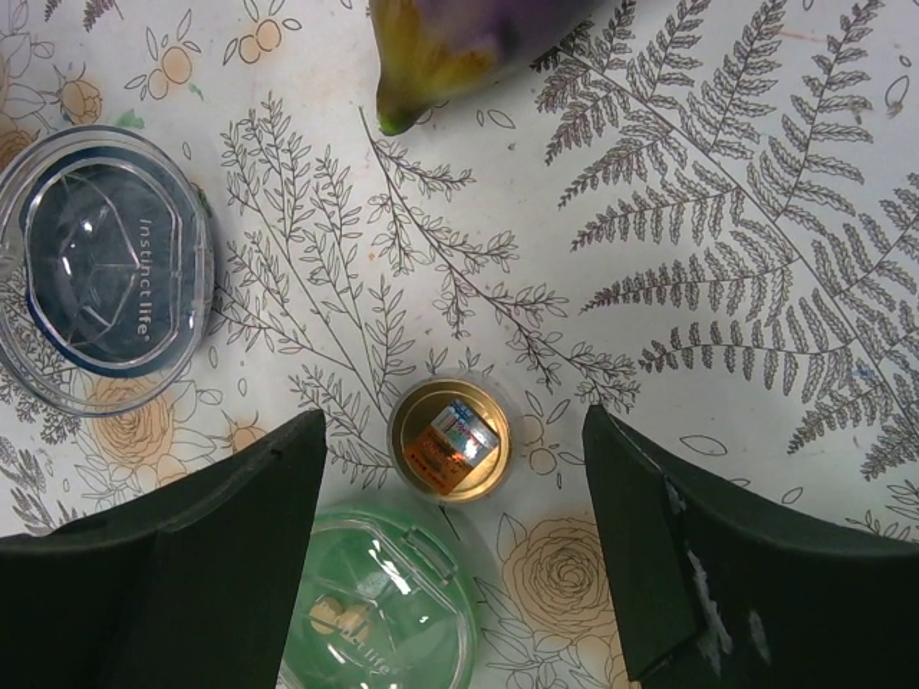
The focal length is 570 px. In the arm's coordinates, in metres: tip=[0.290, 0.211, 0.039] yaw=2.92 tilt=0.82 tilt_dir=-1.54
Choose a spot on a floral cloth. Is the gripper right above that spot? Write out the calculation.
Floral cloth: at (658, 230)
Spot straight below the gripper: (466, 414)
Offset right in the image ~ 0.051 m
Offset up in the image ~ 0.051 m
Image right, in the arm's axes = (cos(yaw), sin(yaw)) = (cos(2.92), sin(2.92)) = (-0.976, 0.220)
Image up, in the arm's axes = (-sin(yaw), cos(yaw)) = (-0.220, -0.976)
Move = offset right * image right + offset up * image up = 0.051 * (-0.976, 0.220) + 0.051 * (-0.220, -0.976) = (-0.061, -0.039) m
New position = tip + move = (0.290, 0.211) + (-0.061, -0.039) = (0.229, 0.172) m
Length of the move = sqrt((-0.061)**2 + (-0.039)**2) = 0.072 m
Lined up (within 0.02 m)? 0.072 >= 0.02, so no
